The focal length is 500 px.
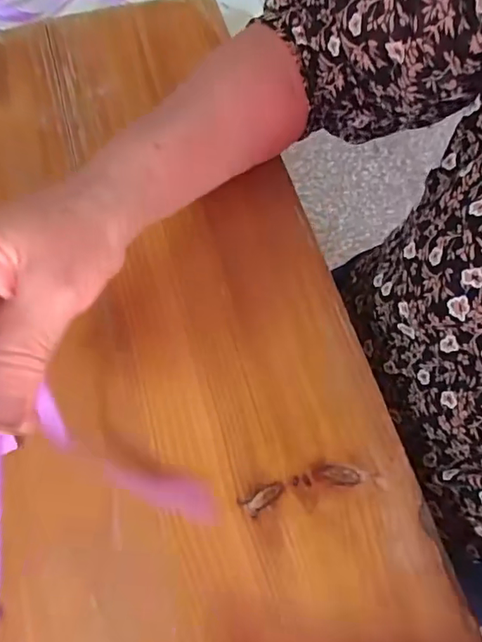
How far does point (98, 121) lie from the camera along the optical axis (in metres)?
0.37

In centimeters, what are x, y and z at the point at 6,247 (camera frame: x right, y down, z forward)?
(-9.2, -2.9, 19.1)

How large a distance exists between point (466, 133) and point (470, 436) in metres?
0.17

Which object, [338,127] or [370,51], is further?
[338,127]

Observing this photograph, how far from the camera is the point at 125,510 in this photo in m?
0.28

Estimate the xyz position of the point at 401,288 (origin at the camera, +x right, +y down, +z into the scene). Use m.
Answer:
(0.100, -0.021, 0.313)

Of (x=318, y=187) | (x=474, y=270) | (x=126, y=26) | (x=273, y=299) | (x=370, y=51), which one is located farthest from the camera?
(x=318, y=187)

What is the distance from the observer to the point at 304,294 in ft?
1.09

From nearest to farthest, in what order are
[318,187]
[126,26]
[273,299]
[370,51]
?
[370,51]
[273,299]
[126,26]
[318,187]

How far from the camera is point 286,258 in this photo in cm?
33.8

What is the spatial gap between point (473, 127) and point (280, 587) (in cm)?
26.7

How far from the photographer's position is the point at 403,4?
0.25 meters

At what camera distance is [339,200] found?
4.047 ft

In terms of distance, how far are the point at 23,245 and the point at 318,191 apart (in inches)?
44.36

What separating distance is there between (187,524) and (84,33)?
1.226ft

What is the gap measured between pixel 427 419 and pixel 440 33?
22.0 centimetres

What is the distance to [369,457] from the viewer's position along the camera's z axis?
0.973 feet

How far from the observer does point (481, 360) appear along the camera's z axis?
0.881 ft

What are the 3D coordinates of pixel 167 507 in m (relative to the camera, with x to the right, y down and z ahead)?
(-0.041, 0.103, 0.280)

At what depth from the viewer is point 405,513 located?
28.9 centimetres

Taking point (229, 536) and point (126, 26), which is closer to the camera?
point (229, 536)

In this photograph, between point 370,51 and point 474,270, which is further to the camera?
point 370,51

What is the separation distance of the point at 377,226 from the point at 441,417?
3.203 feet
